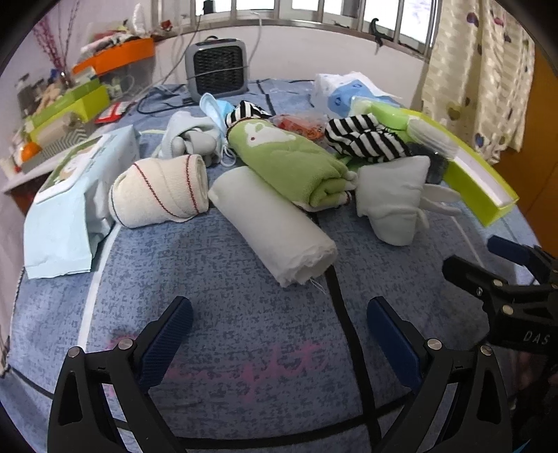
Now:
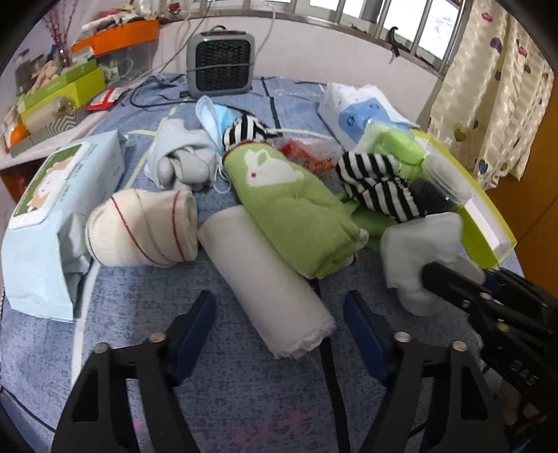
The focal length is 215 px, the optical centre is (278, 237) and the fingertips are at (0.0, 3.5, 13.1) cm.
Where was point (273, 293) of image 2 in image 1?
[274, 221]
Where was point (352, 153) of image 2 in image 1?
[337, 119]
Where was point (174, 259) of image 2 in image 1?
[189, 211]
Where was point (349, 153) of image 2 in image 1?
[334, 119]
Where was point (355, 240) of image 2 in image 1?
[345, 178]
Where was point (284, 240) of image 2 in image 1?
[279, 176]
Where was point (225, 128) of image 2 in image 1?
[226, 114]
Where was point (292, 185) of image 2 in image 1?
[285, 143]
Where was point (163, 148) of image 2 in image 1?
[175, 132]
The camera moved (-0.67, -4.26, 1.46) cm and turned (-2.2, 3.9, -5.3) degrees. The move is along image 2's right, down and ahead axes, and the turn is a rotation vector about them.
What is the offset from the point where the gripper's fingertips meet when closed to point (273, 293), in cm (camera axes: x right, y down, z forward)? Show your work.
Same point in image 1: (274, 221)
Lens distortion: small
Without the rotation = (274, 221) rotated by (2.2, -3.9, 5.3) degrees = (261, 212)
Shift in y = 212 - 293 = -81 px
Pixels from centre = 212 - 237 = -25 px
Depth = (focal length * move down - pixels from centre * move ahead) / shift = (215 * (-4.26) - (-25) * 1.46) / (-81) = (-915.9 - (-36.5)) / (-81) = -879.4 / (-81) = 10.9 cm
Right of the camera = (x - centre x) * depth / focal length = (273 - 278) * 10.9 / 215 = -0.3 cm
Down from the camera = (y - centre y) * depth / focal length = (293 - 237) * 10.9 / 215 = 2.8 cm
From the fingertips = (right, down, depth) - fingertips = (-0.3, 2.8, 10.9) - (0.0, 3.5, 13.1) = (-0.3, -0.7, -2.2) cm
Would the fingertips close on that exact spot? maybe
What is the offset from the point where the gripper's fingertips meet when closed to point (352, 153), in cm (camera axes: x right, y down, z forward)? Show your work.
Same point in image 1: (337, 119)
Lens distortion: too large to triangulate
Estimated depth: about 15.8 cm
Right of the camera: about 6.0 cm
Down from the camera: about -6.8 cm
From the fingertips = (right, down, depth) - fingertips = (6.0, -6.8, 15.8) - (0.0, 3.5, 13.1) = (6.0, -10.3, 2.7) cm
Would the fingertips close on that exact spot? no
